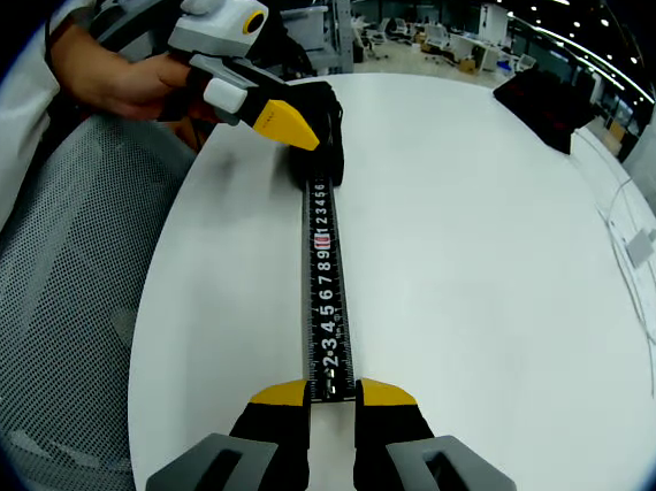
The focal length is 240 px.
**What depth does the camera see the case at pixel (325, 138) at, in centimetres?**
18.6 centimetres

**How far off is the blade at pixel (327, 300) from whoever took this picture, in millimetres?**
132 millimetres

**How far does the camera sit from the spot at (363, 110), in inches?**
12.3 inches

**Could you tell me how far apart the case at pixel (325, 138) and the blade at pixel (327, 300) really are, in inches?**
5.1 inches

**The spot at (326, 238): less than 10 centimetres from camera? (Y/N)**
N

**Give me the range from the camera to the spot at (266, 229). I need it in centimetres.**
19.7 centimetres

